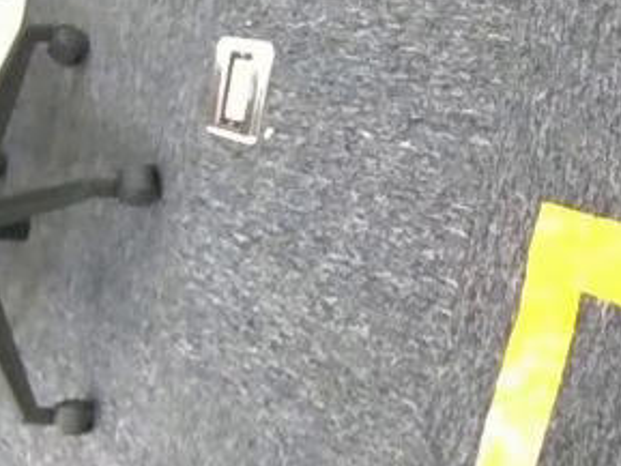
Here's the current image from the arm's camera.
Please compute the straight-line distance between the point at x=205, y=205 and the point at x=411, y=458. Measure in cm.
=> Roughly 47.3 centimeters in a straight line.
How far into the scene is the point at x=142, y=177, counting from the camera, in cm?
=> Around 133.3 centimeters.
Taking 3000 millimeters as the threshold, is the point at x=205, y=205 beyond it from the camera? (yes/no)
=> No
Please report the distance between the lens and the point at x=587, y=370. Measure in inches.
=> I'd say 29.0 inches.
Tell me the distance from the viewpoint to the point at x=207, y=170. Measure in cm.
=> About 122.2 centimeters from the camera.
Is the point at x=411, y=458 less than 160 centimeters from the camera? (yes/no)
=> Yes
